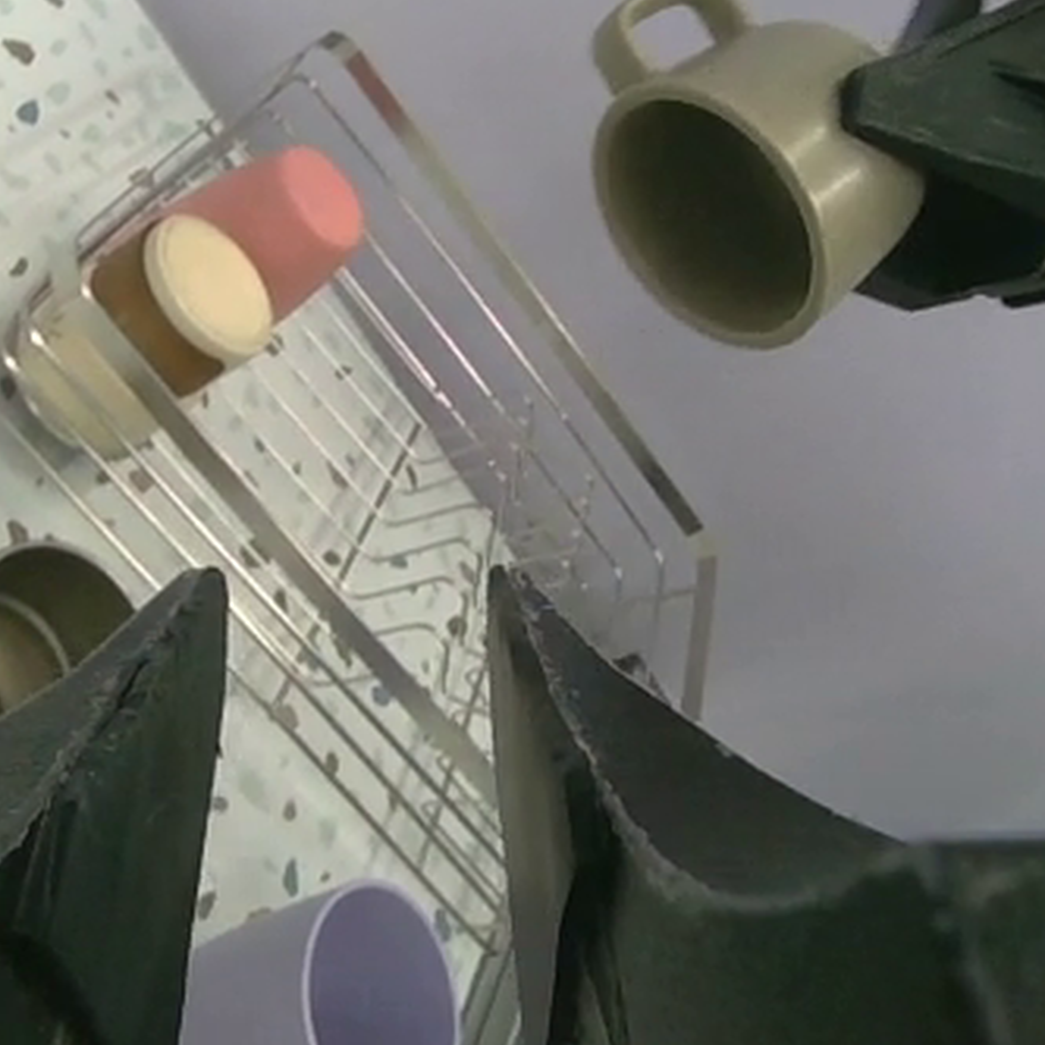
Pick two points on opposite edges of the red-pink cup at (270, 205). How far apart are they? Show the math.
Physical span ≈ 6.1 cm
Edges: (236, 169), (334, 271)
Span in the image = sqrt((334 - 236)^2 + (271 - 169)^2) = 141 px
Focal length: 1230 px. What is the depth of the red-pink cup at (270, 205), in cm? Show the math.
Depth = focal length * physical span / span in the image = 1230 * 6.1 / 141 = 53.2 cm
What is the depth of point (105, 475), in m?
0.547
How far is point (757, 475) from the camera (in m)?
0.780
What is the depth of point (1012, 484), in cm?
72.6
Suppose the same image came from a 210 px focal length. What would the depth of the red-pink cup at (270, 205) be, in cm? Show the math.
Depth = focal length * physical span / span in the image = 210 * 6.1 / 141 = 9.1 cm
